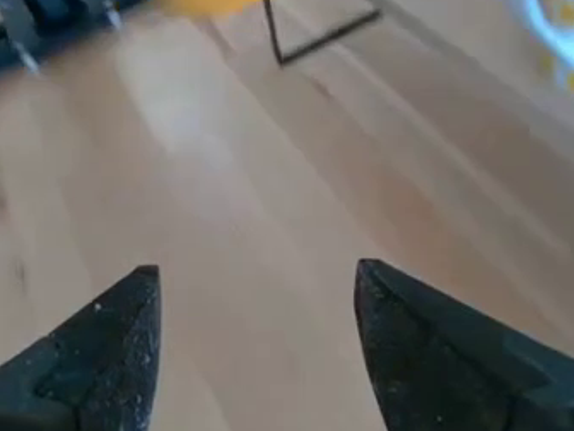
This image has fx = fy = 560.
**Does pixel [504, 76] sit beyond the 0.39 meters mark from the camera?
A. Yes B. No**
B

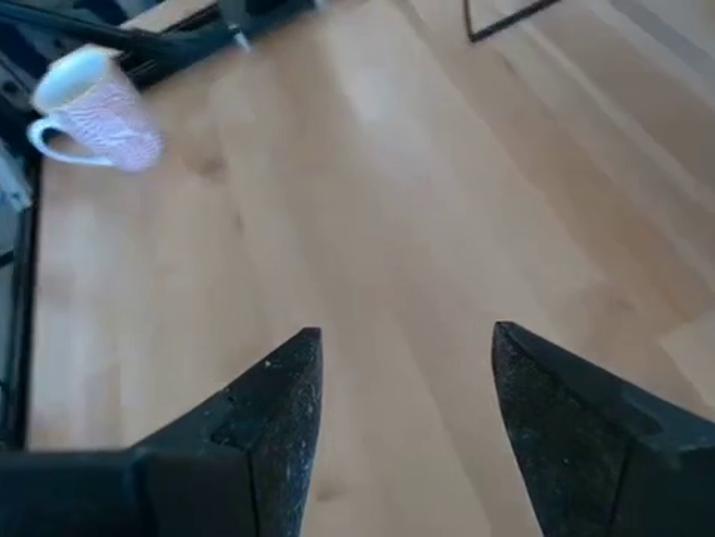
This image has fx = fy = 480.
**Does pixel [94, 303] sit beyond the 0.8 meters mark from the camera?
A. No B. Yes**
A

